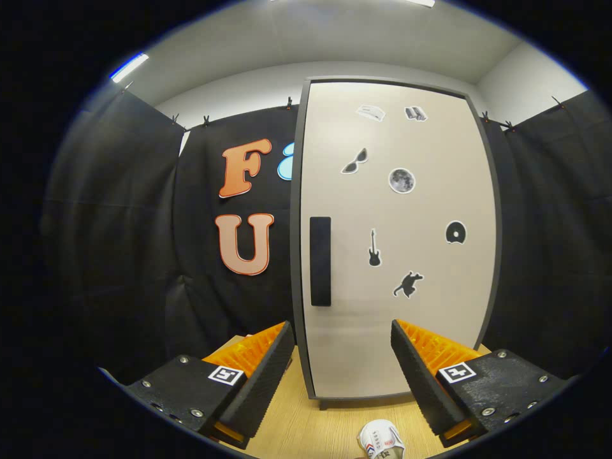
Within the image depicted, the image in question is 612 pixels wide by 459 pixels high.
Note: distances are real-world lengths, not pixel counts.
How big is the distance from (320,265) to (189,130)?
1.353 meters

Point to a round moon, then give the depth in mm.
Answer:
(401,180), 296 mm

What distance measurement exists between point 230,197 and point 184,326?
2.516 feet

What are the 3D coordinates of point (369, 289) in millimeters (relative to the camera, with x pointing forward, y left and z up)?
(301, -96, -108)

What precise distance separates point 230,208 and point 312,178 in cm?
70.9

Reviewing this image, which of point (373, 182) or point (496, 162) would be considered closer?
point (373, 182)

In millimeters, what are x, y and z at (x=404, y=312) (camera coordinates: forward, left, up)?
(288, -156, -157)

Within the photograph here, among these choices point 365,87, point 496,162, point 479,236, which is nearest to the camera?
point 479,236

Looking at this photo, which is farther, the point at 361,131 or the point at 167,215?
the point at 167,215

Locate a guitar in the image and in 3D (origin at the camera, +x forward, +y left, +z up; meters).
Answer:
(373, 252), at (0.301, -0.100, -0.040)

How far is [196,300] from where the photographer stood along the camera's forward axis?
90.6 cm

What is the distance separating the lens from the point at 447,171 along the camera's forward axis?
279mm

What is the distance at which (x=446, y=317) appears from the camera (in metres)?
0.271

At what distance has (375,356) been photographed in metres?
0.297

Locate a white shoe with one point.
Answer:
(380,441)

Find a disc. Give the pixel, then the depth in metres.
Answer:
(456, 233), 0.274 metres

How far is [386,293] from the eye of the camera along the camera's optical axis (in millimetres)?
295

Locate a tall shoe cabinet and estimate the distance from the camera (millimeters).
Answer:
(399, 242), 293 millimeters

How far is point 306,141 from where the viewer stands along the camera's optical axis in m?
0.329

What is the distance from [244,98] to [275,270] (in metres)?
1.245

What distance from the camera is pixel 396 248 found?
0.294 metres

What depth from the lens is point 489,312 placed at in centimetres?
24.8
